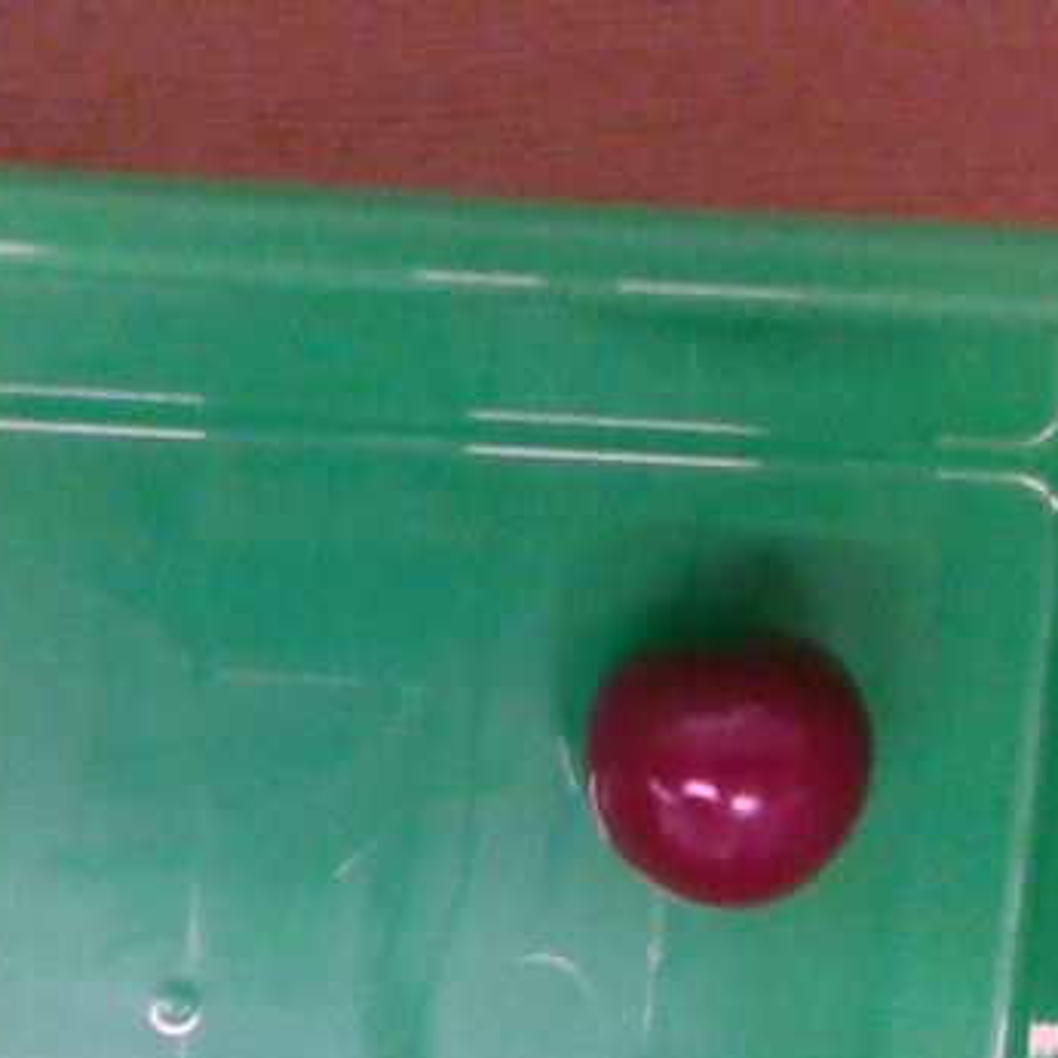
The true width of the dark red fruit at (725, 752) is 5.0 cm.
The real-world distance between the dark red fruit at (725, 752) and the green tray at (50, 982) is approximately 14.3 cm.
